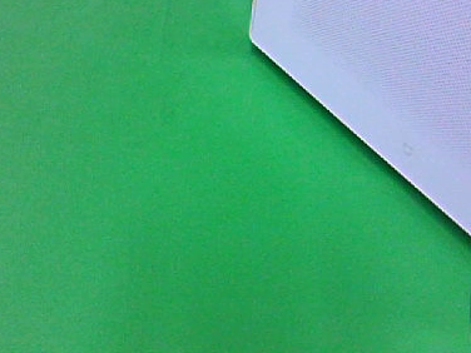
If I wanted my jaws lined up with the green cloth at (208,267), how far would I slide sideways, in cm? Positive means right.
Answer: -1.0
